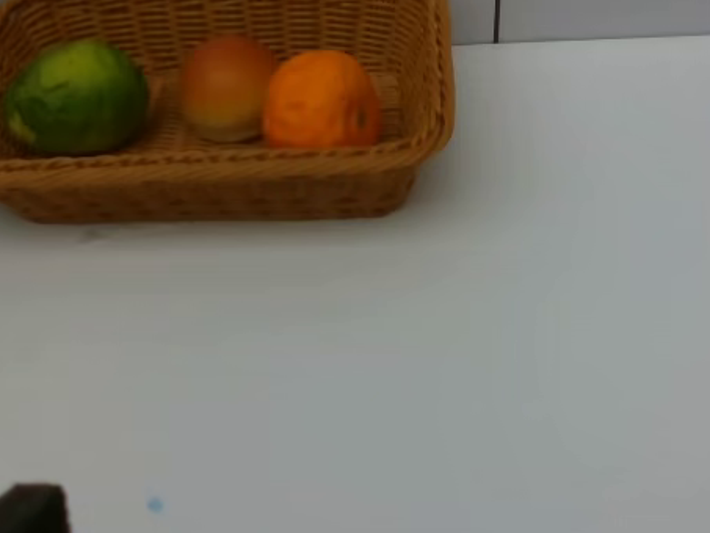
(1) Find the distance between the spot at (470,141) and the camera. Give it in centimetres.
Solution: 62.6 centimetres.
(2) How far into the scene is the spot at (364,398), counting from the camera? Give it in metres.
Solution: The camera is 0.477 metres from the spot at (364,398).
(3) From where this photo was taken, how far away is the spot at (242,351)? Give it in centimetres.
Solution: I'd estimate 50.4 centimetres.
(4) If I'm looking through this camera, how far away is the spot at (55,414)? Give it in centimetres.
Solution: It's roughly 48.0 centimetres from the lens.
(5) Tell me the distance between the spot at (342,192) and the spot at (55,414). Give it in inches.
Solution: Looks like 7.8 inches.
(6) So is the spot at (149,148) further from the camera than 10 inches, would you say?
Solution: Yes
